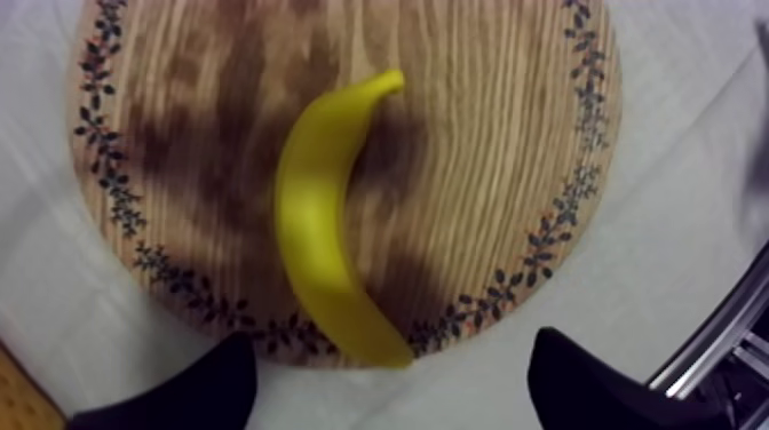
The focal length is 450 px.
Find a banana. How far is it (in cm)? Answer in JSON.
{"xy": [315, 229], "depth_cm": 21.1}
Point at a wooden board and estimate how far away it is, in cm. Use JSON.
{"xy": [492, 137], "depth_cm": 24.0}
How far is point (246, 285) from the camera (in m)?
0.24
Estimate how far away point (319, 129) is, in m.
0.21
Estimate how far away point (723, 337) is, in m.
0.28
